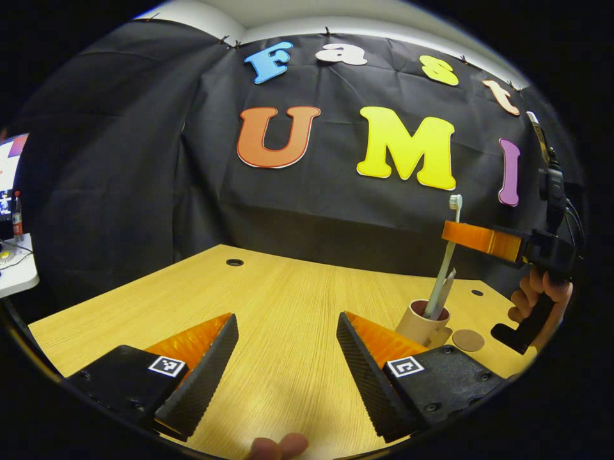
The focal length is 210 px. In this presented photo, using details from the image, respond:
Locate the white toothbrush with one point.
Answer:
(447, 252)

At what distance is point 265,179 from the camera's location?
808 millimetres

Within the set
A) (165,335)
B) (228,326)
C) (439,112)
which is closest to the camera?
(228,326)

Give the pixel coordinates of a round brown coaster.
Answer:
(467, 340)

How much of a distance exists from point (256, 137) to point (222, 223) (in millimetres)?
467

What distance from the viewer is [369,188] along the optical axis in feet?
2.493

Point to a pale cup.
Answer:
(421, 324)

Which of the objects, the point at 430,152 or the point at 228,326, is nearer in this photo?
the point at 228,326

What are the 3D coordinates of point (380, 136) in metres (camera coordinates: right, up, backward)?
(0.309, 0.436, -0.726)

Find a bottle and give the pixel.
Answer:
(17, 218)

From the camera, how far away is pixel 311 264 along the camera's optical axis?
0.802m

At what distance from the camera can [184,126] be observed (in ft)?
2.499

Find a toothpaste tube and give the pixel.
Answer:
(446,285)

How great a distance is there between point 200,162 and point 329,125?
59.3cm

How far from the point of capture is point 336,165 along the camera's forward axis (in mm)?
773

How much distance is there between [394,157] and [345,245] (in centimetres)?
45.5

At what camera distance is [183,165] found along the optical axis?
0.799 m

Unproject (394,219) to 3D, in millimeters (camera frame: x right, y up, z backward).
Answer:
(347, 48, -756)

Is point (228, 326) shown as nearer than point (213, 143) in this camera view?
Yes

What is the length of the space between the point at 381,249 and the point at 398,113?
67.4 cm

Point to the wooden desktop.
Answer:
(268, 301)

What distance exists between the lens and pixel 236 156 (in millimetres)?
814

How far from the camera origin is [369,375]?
74mm
